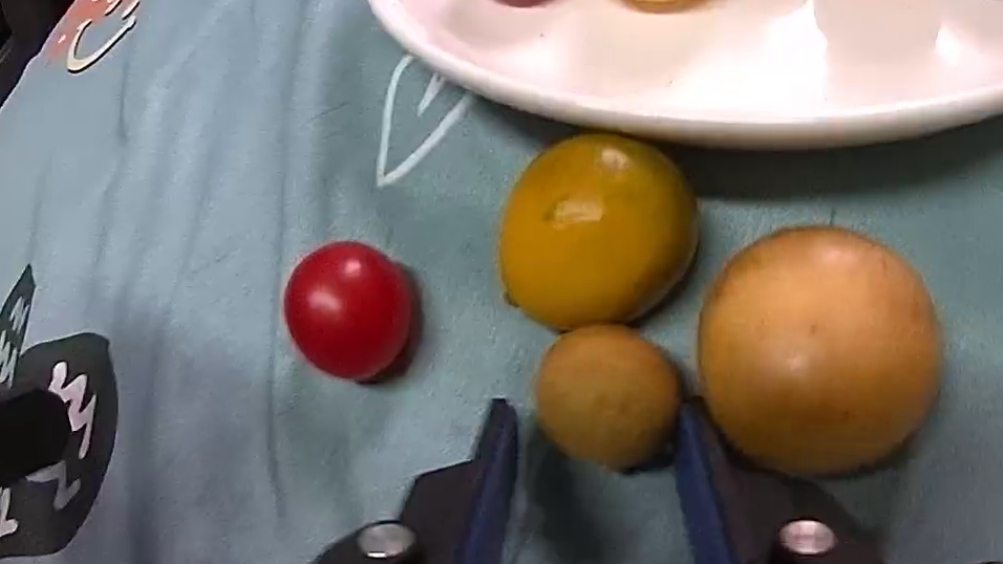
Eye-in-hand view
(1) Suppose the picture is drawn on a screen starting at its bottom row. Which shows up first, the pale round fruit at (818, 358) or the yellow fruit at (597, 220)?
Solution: the pale round fruit
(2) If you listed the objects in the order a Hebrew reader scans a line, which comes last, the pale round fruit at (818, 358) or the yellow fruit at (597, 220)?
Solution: the yellow fruit
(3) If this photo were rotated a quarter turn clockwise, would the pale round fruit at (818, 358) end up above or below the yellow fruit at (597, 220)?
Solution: below
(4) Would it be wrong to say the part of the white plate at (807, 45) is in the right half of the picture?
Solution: no
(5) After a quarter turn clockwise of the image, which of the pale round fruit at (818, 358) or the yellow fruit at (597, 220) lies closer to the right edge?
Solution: the yellow fruit
